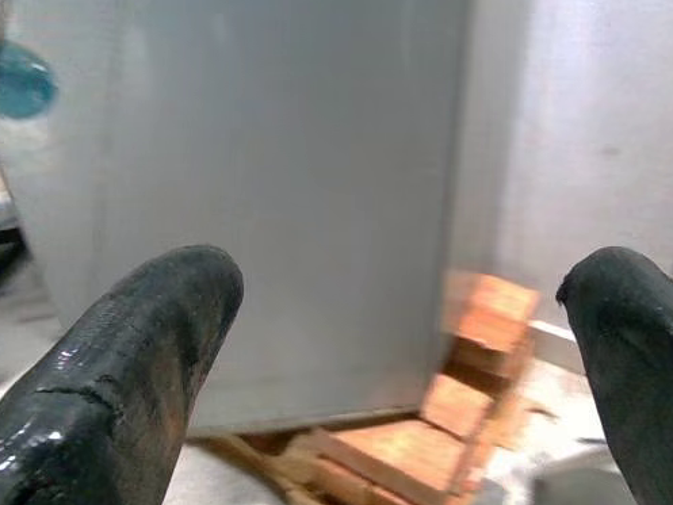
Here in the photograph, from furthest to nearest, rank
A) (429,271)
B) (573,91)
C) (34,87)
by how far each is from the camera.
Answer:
1. (573,91)
2. (429,271)
3. (34,87)

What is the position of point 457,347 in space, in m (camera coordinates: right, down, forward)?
(0.200, 0.157, 0.907)

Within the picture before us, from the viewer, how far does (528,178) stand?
932mm

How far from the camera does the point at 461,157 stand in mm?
562

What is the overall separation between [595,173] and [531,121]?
13.3 cm

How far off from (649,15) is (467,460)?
0.67 meters

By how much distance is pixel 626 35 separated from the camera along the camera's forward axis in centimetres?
75.8

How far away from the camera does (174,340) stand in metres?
0.08

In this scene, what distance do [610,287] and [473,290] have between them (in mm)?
879

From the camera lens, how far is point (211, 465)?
93.0 cm

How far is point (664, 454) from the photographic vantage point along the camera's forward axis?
7.2cm

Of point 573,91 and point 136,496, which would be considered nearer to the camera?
point 136,496

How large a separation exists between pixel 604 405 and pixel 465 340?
83.3cm

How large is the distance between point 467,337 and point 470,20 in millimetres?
547

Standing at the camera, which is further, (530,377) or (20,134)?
(530,377)

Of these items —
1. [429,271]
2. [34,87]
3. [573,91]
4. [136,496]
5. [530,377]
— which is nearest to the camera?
[136,496]

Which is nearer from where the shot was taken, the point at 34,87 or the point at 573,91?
the point at 34,87

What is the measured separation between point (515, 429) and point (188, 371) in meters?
0.97

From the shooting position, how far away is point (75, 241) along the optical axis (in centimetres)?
57.6

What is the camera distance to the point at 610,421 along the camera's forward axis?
86 mm

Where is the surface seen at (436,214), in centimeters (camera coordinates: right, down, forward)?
(10.8, -4.1, 58.5)

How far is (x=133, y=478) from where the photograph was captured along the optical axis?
6.6 cm

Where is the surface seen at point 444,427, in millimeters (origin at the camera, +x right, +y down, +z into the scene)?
(150, 242, 758)
